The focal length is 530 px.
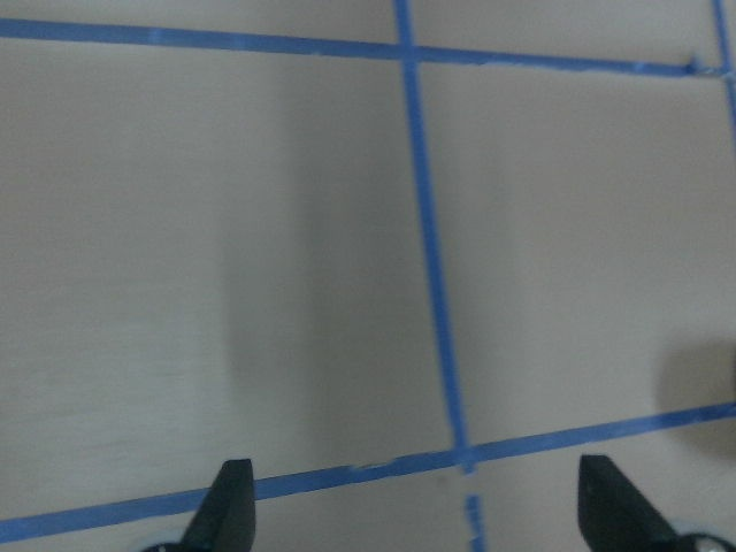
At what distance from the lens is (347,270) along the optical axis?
297 mm

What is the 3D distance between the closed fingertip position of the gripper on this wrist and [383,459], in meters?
0.14

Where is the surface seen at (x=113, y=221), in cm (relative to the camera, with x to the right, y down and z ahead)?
(-13.0, -2.9, 26.9)

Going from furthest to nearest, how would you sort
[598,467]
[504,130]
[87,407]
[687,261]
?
[687,261] → [504,130] → [87,407] → [598,467]

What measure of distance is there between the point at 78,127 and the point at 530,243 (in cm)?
25.8

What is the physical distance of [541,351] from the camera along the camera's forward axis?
1.054 ft

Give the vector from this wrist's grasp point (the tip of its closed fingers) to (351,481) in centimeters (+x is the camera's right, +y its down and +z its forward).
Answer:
(-2.3, 5.2, 12.6)

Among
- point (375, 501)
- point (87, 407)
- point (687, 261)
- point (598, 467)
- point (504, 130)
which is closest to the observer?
point (598, 467)

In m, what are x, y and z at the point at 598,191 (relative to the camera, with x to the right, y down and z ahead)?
(0.146, -0.056, 0.343)

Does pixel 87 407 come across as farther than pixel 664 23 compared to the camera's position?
No

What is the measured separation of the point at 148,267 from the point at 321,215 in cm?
9.4

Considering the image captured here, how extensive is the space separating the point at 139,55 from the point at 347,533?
0.28 m

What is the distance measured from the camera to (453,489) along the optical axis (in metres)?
0.30

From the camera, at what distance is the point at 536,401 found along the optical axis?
317 millimetres

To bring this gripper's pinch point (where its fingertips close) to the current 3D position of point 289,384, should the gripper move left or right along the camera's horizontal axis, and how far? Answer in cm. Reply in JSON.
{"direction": "left", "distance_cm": 5.6}

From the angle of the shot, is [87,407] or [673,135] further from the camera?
[673,135]

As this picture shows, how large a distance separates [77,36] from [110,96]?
0.04 m

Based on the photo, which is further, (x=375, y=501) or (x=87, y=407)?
(x=375, y=501)

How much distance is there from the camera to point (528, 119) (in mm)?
335

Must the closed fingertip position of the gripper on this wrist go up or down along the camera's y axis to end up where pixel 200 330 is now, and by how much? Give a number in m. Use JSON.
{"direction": "up", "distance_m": 0.030}

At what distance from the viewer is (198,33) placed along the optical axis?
28.9 cm

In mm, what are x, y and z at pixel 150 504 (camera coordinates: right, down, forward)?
(-108, 111, 261)

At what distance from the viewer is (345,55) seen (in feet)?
1.01

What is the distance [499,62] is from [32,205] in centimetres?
27.5

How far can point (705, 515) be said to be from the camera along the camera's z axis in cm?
33.8

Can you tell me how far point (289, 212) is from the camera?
292mm

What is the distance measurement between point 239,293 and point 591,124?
0.811 ft
